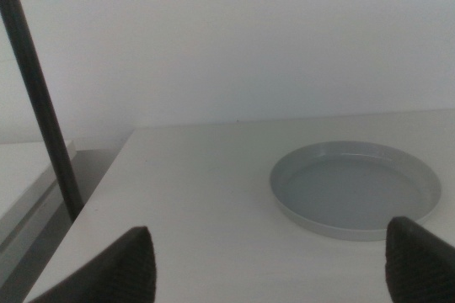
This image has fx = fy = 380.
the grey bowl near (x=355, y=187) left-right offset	right 4 inches
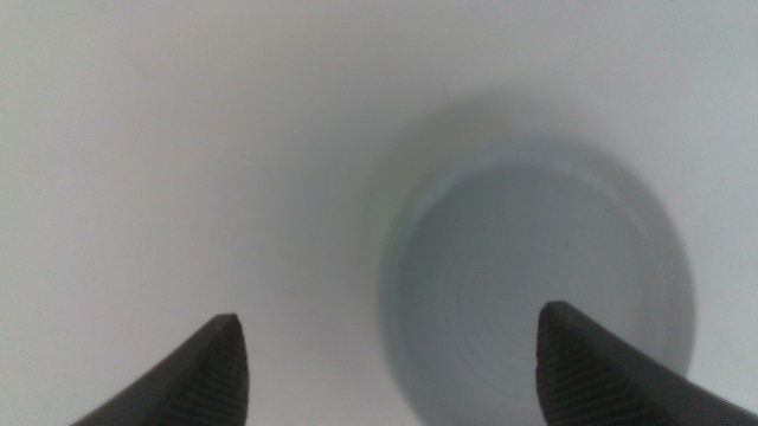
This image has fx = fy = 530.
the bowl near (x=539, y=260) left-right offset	right 4 inches
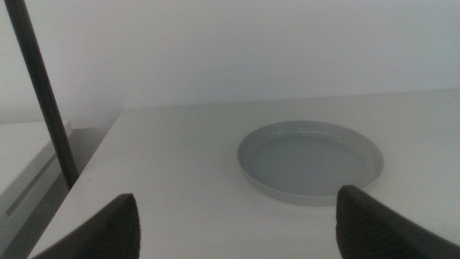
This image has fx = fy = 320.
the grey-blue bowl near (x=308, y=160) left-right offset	right 4 inches
